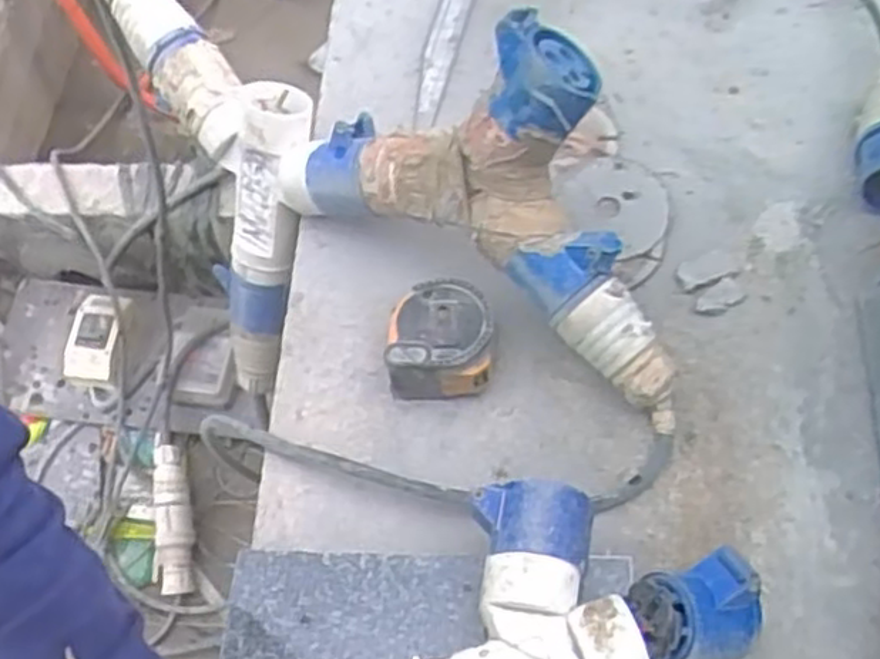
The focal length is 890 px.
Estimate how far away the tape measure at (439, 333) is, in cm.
56.8
